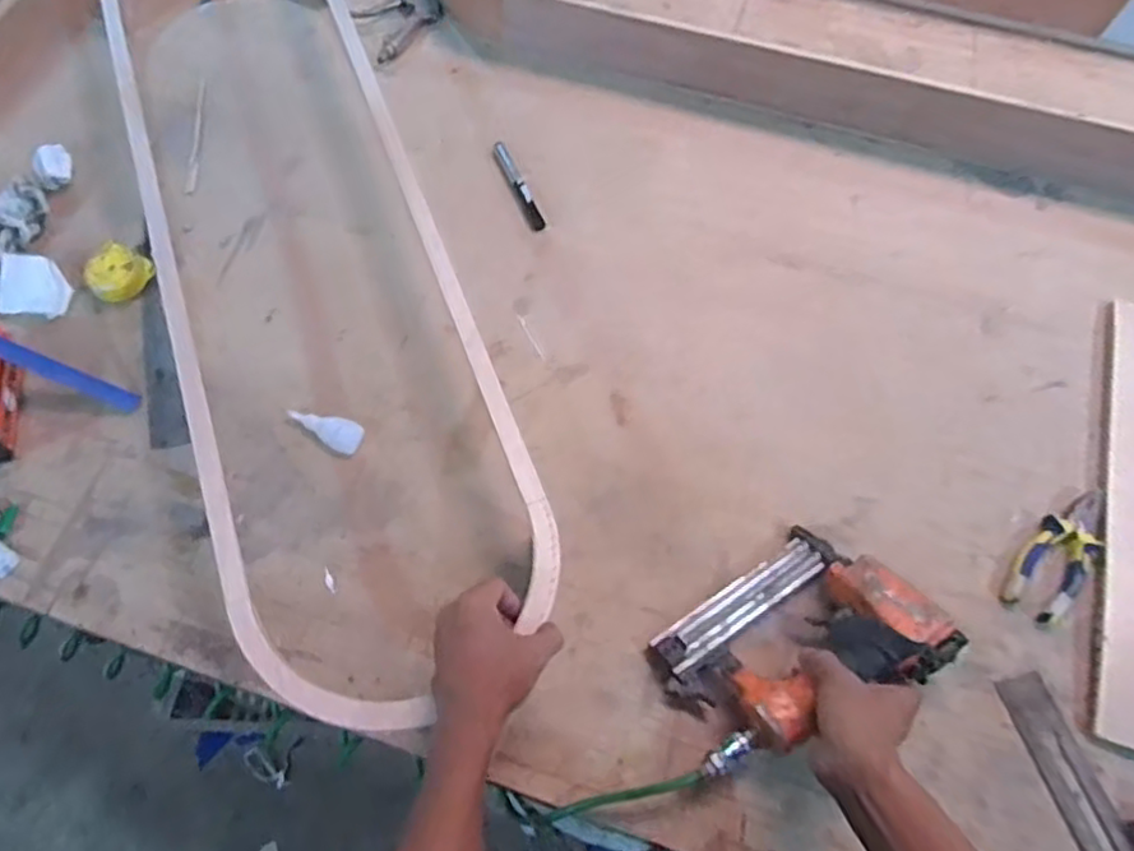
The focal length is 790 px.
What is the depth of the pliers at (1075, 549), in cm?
78.6
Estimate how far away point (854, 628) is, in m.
0.673
